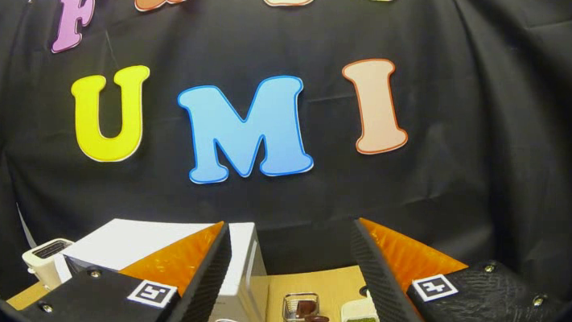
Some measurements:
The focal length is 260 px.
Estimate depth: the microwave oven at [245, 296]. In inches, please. 15.1in
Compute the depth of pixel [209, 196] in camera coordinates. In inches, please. 27.4in
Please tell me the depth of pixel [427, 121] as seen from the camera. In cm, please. 70.2cm
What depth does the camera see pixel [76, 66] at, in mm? 601mm
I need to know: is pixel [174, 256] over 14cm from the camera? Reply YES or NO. NO
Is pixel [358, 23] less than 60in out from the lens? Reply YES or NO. YES
